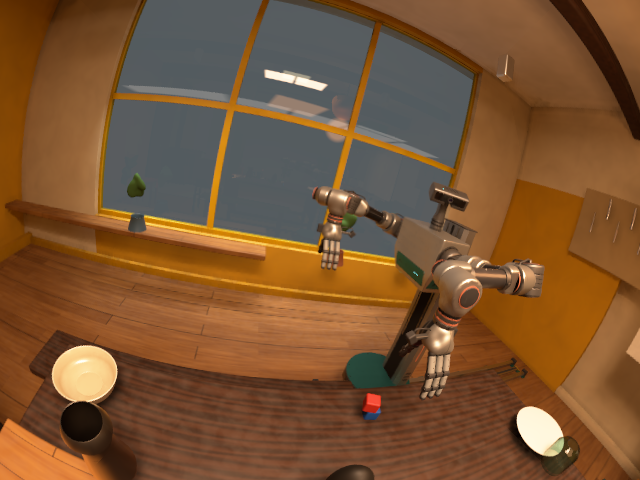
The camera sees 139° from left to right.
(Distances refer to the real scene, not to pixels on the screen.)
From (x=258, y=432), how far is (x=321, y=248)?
29.41 inches

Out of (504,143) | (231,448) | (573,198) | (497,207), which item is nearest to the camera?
(231,448)

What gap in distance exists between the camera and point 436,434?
22.24 inches

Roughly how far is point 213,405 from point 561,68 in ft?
10.929

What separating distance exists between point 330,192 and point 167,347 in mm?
1531

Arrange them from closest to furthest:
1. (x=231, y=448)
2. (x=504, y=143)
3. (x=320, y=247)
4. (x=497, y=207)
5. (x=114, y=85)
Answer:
(x=231, y=448) < (x=320, y=247) < (x=114, y=85) < (x=504, y=143) < (x=497, y=207)

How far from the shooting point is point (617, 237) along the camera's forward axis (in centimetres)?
130.7

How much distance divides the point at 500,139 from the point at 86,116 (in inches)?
177.32

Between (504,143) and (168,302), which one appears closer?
(168,302)

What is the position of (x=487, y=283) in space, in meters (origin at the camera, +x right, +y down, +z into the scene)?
(0.399, 0.104, 0.536)

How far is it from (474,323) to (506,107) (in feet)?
9.127

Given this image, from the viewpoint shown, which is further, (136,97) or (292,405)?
(136,97)

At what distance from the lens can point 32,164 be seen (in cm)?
156.1

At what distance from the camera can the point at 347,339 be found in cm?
218.1

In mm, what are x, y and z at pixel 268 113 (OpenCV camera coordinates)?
(-449, -1102, 2091)

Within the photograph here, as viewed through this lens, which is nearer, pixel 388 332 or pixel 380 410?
pixel 380 410

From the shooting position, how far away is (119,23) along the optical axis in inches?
53.71

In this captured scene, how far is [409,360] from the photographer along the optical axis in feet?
4.463

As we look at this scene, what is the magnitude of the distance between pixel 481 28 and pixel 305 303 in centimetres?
315.7

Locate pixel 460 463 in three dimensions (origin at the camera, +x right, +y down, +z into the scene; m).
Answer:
(0.381, 0.607, 0.460)

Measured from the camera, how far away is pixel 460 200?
1049mm

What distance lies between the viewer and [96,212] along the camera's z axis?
6.523 ft

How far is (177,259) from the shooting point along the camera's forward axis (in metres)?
2.303
